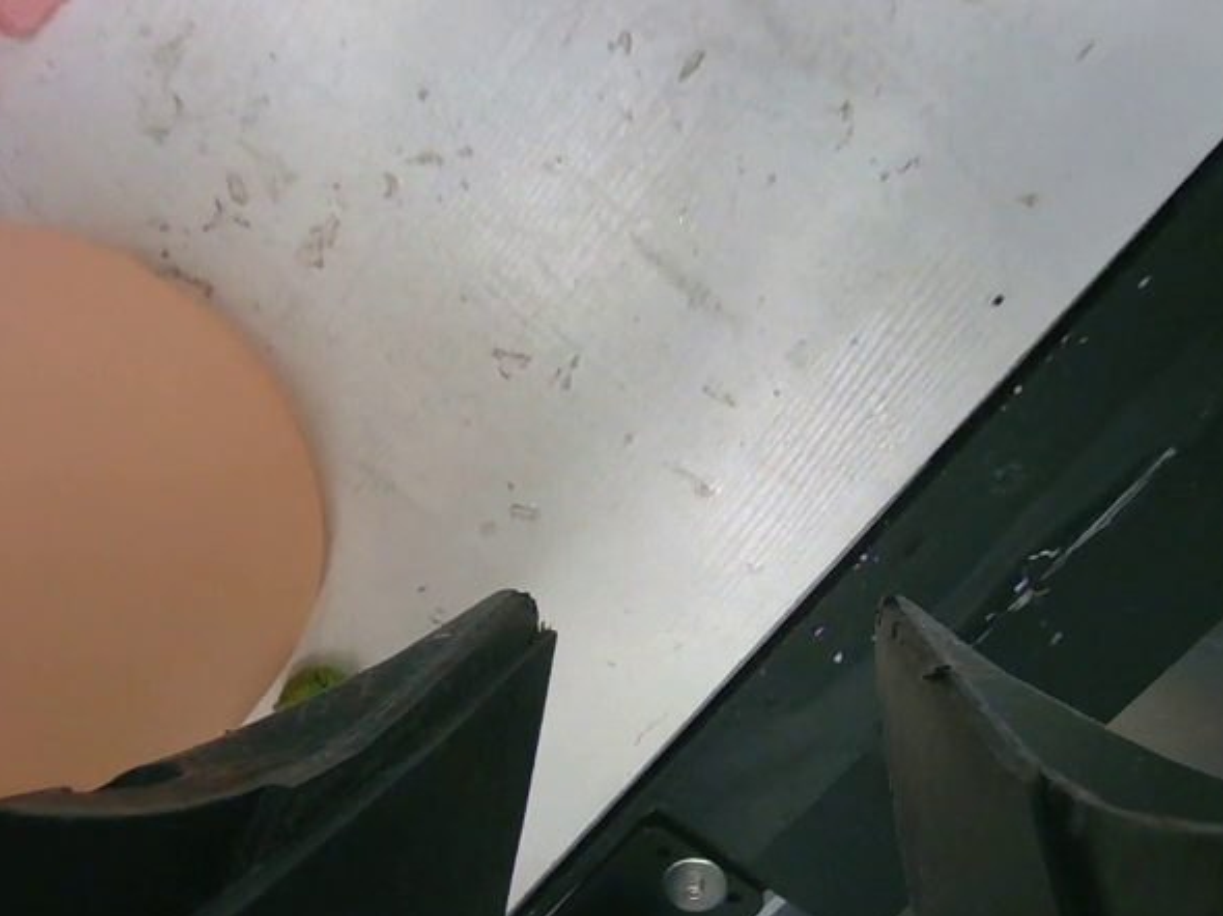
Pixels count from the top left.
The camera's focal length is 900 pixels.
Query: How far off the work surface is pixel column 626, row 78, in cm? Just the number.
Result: 0.0
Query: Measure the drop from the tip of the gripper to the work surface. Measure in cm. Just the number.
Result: 19.8
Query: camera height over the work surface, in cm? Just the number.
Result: 33.4
